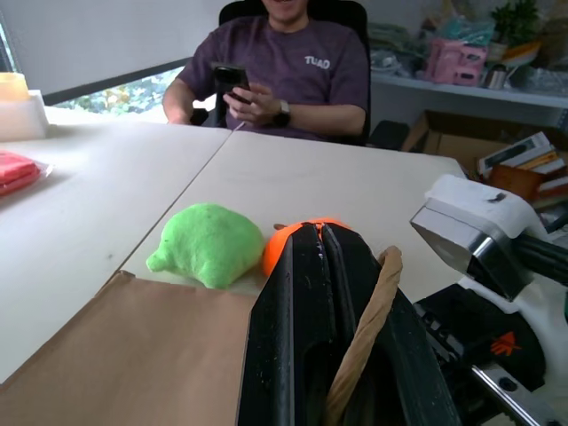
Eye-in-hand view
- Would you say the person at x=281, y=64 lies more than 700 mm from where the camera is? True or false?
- True.
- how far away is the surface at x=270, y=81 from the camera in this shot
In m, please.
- 0.979 m.
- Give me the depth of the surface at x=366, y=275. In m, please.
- 0.068 m.
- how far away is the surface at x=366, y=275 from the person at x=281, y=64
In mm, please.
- 994 mm.
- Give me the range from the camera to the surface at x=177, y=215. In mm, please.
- 324 mm.
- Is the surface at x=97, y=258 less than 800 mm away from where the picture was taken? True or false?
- True.
